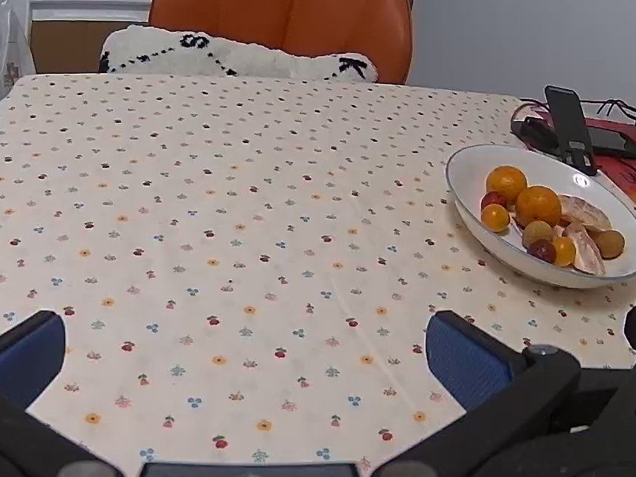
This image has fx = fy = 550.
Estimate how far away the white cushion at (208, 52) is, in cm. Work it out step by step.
Actual size ≈ 46.3 cm
Edges: (101, 48), (368, 58)
Size in the image = √((368 - 101)² + (58 - 48)²) = 267 px
Distance from the camera = focal length · actual size / size in the image = 550 · 46.3 / 267 = 95.4 cm
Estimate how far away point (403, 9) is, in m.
0.89
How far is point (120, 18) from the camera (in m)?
1.71
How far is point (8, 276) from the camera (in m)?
0.33
